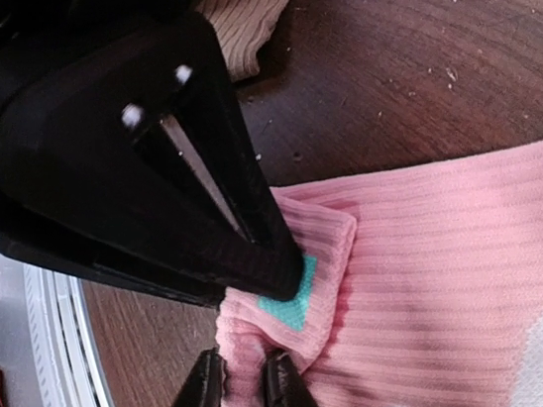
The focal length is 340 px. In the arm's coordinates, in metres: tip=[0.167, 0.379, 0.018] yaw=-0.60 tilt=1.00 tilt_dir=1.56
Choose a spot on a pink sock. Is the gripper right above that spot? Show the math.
Pink sock: pixel (426, 327)
Going straight down, the gripper lands at: (244, 363)
Offset right in the picture ≈ 0.052 m
Offset up in the picture ≈ 0.009 m
Picture right, in the arm's axes = (cos(yaw), sin(yaw)) = (cos(-0.60), sin(-0.60)) = (0.825, -0.565)
Picture up, in the arm's axes = (-sin(yaw), cos(yaw)) = (0.565, 0.825)
Move = offset right * picture right + offset up * picture up = 0.052 * (0.825, -0.565) + 0.009 * (0.565, 0.825) = (0.048, -0.022) m
New position = tip + move = (0.167, 0.379) + (0.048, -0.022) = (0.215, 0.357) m
Length of the move = sqrt(0.048^2 + (-0.022)^2) = 0.053 m
Lined up (within 0.02 m)? 0.053 >= 0.02, so no
